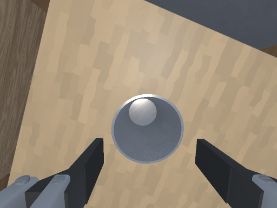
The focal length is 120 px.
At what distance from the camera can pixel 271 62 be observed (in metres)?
0.239

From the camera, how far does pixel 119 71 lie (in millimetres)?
234

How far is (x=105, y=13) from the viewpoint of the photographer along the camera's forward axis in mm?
218

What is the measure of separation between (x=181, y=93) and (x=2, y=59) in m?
0.618

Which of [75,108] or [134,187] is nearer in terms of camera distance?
[75,108]

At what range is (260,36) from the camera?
63.5 cm

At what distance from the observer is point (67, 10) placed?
0.706 feet

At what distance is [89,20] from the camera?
0.718 feet

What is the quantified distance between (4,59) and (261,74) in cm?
76.7

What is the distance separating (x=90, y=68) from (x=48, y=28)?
0.101m

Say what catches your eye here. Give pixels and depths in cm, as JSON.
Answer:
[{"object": "cup", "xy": [147, 129], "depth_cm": 23.2}]

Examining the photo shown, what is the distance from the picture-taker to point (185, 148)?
264mm

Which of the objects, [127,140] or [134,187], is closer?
[127,140]

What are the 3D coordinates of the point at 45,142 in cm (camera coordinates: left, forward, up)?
(19.6, 25.4, -8.2)

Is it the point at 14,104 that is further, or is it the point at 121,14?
the point at 14,104

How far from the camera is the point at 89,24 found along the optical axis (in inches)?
8.66

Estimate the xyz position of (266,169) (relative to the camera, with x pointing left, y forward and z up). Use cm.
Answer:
(-29.5, 27.7, -15.0)

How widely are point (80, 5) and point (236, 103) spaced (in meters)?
0.356
